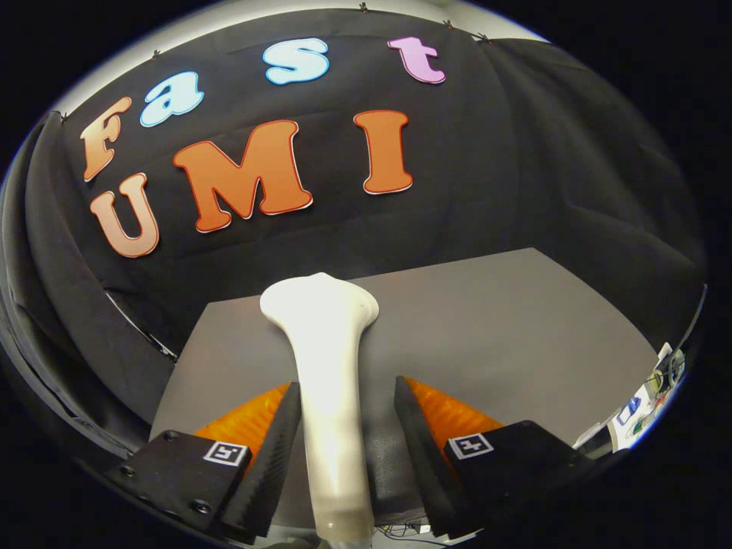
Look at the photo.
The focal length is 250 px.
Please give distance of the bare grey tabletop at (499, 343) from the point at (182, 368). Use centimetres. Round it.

33

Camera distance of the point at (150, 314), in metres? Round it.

0.74

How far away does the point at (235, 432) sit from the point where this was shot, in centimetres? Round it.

7

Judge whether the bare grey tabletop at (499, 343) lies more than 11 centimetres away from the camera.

Yes.

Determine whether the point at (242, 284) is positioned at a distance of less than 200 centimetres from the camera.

Yes.

